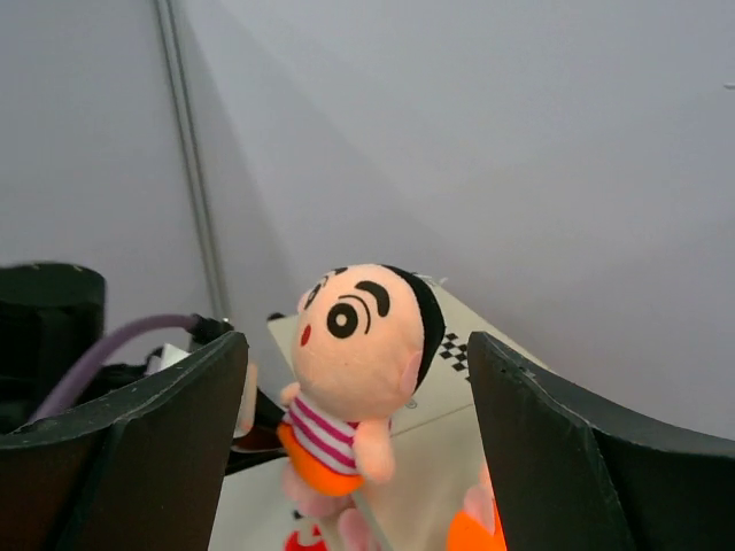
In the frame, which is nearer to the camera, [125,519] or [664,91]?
[125,519]

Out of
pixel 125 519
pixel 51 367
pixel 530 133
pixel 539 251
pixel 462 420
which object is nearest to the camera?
pixel 125 519

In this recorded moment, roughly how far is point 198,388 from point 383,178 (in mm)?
612

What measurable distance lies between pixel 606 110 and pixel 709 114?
0.094m

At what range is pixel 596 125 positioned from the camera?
1.668 ft

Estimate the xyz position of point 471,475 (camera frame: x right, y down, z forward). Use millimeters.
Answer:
(83, 157, 357)

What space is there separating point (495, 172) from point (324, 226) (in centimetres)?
31.6

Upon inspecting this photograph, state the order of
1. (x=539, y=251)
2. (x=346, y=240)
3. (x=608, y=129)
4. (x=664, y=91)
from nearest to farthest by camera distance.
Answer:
(x=664, y=91) < (x=608, y=129) < (x=539, y=251) < (x=346, y=240)

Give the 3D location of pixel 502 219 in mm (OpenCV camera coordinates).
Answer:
(184, -81, 614)

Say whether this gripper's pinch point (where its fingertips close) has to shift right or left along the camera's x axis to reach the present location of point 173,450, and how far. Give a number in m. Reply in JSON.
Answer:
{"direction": "left", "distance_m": 0.036}

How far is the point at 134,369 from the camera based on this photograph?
28.0cm

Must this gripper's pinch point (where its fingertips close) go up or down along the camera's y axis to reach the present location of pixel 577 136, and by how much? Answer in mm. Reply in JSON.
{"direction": "up", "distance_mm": 188}

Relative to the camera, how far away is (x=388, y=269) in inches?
11.19

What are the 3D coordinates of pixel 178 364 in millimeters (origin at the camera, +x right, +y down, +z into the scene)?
(-47, 21, 110)

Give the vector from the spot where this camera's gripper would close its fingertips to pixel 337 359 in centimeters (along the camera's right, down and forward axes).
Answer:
(-1.4, 2.7, 11.7)

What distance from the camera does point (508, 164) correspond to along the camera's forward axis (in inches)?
22.79

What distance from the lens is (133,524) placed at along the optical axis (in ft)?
0.249

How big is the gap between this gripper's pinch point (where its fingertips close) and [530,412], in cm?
6.7

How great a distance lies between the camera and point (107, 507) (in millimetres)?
68

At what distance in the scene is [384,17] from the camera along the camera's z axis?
0.584m

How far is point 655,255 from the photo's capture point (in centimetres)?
53.2

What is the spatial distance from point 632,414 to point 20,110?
80.4 centimetres

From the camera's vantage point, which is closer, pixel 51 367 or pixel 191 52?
pixel 51 367

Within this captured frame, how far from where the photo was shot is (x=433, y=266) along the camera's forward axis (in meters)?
0.703

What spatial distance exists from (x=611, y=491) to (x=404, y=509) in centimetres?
30.1
